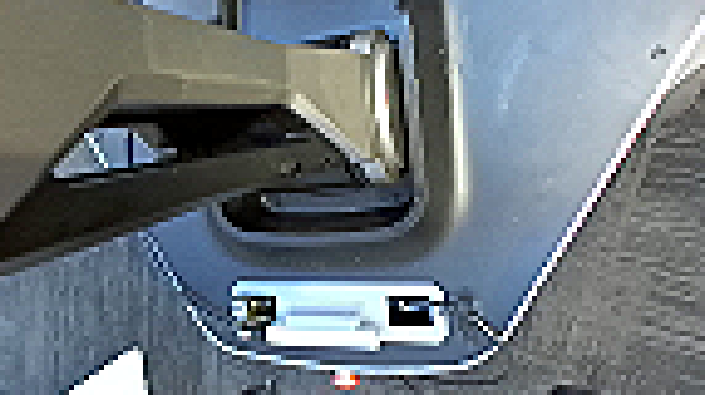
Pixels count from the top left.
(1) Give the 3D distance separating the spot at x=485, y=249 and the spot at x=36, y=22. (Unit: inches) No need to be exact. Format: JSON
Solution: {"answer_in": 14}
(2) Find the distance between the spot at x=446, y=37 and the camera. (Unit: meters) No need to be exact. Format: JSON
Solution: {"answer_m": 0.38}
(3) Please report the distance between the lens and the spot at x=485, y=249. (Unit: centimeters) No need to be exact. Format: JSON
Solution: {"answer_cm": 39}
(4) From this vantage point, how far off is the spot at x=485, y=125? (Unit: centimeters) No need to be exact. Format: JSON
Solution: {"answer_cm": 38}
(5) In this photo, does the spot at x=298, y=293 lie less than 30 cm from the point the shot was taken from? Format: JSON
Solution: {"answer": false}
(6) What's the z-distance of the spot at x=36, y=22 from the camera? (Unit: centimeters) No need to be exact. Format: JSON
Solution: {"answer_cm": 11}
